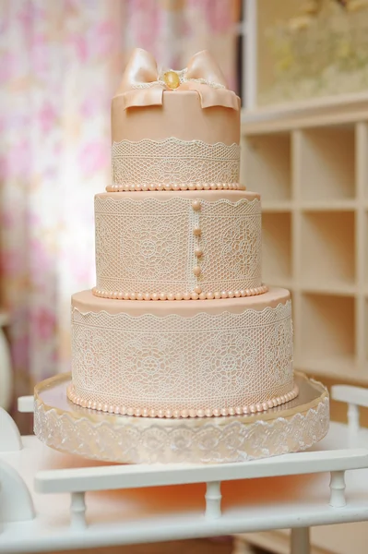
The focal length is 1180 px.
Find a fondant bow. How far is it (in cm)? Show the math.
Location: (190, 79)
Edge pixels: (123, 78), (234, 92)
Size in pixels = sqrt((234 - 123)**2 + (92 - 78)**2) = 112 px
True size ~ 13.6 cm
Depth = focal length * true size / size in pixels = 1180 * 13.6 / 112 = 143.3 cm
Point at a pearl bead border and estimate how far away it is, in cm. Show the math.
Location: (181, 413)
Edge pixels: (68, 398), (293, 398)
Size in pixels = 293 - 68 = 225 px
True size ~ 25.4 cm
Depth = focal length * true size / size in pixels = 1180 * 25.4 / 225 = 133.2 cm
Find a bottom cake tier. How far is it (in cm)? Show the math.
Location: (183, 355)
Edge pixels: (72, 357), (291, 354)
Size in pixels = sqrt((291 - 72)**2 + (357 - 354)**2) = 219 px
True size ~ 24.6 cm
Depth = focal length * true size / size in pixels = 1180 * 24.6 / 219 = 132.5 cm
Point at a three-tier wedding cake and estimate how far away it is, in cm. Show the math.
Location: (178, 262)
Edge pixels: (172, 71), (184, 417)
Size in pixels = sqrt((184 - 172)**2 + (417 - 71)**2) = 346 px
True size ~ 39.8 cm
Depth = focal length * true size / size in pixels = 1180 * 39.8 / 346 = 135.7 cm
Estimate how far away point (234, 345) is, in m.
1.321
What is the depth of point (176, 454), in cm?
126.2
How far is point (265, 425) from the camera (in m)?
1.287
